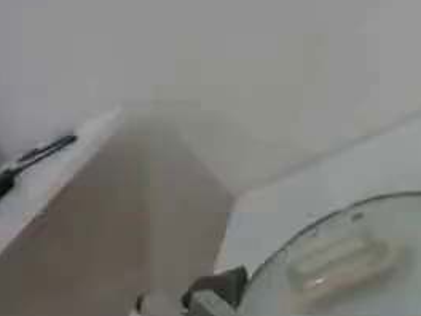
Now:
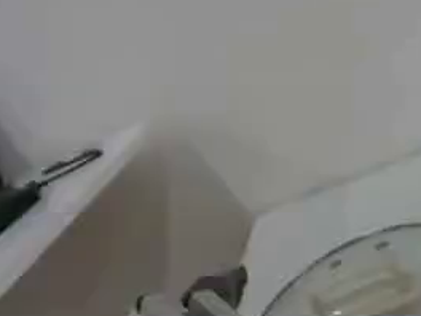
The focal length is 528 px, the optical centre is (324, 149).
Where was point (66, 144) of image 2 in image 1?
[40, 131]
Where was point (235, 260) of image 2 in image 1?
[217, 244]
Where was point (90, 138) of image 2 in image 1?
[65, 123]
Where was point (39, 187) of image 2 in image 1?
[13, 175]
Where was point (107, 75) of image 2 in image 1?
[79, 61]
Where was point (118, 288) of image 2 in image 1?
[103, 275]
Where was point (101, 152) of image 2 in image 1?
[75, 137]
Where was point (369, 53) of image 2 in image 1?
[341, 28]
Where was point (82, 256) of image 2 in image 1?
[64, 244]
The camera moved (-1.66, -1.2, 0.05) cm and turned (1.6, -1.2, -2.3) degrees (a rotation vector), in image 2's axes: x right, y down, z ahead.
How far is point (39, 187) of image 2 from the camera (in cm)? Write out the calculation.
Same point in image 1: (13, 175)
Lens distortion: small
With the camera's turn undone = (13, 175) rotated by (-1.6, 1.2, 2.3) degrees = (26, 177)
Disparity in x = 26 - 39 = -13 px
Pixels from centre = 26 - 324 = -298 px
Depth = (focal length * move right - pixels from centre * move ahead) / disparity = (528 * (-1.66) - (-298) * 0.05) / (-13) = (-876.48 - (-14.9)) / (-13) = -861.58 / (-13) = 66.3 cm
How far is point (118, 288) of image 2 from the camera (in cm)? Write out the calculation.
Same point in image 1: (103, 275)
Lens distortion: small
With the camera's turn undone = (103, 275) rotated by (-1.6, 1.2, 2.3) degrees = (109, 281)
Disparity in x = 109 - 118 = -9 px, too small to triangulate
Depth by eye ~ 92.5 cm
